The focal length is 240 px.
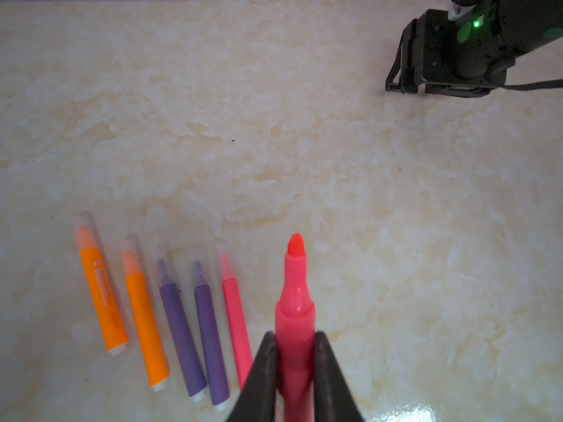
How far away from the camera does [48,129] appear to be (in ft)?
0.968

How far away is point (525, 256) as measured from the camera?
0.269 metres

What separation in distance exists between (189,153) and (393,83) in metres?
0.287

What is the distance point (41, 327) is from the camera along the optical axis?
0.229 meters

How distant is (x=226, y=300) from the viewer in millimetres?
233

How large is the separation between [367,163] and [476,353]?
226mm

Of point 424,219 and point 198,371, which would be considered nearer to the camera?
point 198,371

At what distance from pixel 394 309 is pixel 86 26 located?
53.4 centimetres

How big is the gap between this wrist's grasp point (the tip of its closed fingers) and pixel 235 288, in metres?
0.153

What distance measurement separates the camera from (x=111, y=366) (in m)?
0.222

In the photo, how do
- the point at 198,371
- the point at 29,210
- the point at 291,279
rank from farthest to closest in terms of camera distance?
the point at 29,210
the point at 198,371
the point at 291,279

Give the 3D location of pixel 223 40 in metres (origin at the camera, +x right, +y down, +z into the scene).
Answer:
(-0.084, -0.235, 0.353)

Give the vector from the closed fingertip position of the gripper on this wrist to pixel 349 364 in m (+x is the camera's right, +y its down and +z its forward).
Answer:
(0.061, 0.090, 0.133)

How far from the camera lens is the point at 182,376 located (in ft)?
0.724

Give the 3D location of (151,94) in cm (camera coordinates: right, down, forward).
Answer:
(-16.8, -14.2, 31.7)

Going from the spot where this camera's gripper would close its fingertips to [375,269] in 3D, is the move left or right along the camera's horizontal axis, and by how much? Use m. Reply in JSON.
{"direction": "right", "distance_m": 0.100}

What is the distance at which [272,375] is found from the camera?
2.79 inches

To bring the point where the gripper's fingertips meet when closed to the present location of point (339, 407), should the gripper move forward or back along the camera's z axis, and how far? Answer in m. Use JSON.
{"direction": "back", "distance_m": 0.037}

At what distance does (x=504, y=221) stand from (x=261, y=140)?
32.1 cm

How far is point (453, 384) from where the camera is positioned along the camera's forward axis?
0.225 m

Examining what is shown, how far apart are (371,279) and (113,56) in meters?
0.430

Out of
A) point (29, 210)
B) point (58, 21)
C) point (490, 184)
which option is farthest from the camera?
point (58, 21)

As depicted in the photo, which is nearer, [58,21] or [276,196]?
[276,196]

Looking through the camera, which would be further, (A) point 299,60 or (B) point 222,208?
(A) point 299,60

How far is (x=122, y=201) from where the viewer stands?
0.271 metres

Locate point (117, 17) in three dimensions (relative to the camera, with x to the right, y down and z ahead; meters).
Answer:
(-0.238, -0.264, 0.357)

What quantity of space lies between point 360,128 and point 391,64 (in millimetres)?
130
